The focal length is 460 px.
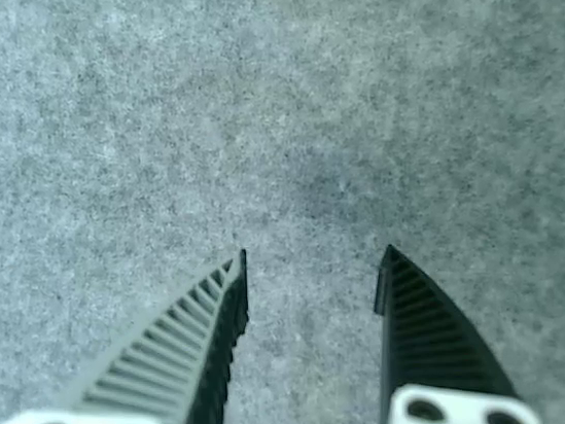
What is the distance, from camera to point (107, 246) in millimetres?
170

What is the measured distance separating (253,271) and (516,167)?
93 millimetres

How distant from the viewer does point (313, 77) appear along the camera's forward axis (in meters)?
0.149

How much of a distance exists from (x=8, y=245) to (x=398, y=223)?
0.142 meters

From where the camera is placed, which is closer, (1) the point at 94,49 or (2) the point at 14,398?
(1) the point at 94,49

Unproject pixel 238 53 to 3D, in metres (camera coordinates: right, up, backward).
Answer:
(-0.014, 0.052, -0.152)

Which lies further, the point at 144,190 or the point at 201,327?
the point at 144,190

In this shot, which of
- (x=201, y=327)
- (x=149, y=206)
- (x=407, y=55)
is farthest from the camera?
(x=149, y=206)

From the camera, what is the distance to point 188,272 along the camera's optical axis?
0.168 meters

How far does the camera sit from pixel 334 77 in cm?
14.8

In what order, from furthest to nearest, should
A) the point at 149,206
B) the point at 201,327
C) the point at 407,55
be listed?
1. the point at 149,206
2. the point at 407,55
3. the point at 201,327

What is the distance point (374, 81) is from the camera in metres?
0.147

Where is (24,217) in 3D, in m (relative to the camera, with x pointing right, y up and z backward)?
(-0.094, -0.002, -0.173)

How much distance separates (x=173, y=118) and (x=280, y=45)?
0.043m

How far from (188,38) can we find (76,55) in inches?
1.56

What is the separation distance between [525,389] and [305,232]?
92 mm

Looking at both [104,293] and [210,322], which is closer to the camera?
[210,322]

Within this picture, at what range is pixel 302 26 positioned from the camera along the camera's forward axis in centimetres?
14.8

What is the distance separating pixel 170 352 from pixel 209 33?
0.105 metres

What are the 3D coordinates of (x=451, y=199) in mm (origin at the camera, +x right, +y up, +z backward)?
(55, 4, -150)

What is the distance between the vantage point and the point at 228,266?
0.123m

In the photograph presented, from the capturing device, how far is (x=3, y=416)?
0.613 ft

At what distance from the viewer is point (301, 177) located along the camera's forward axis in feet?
0.512
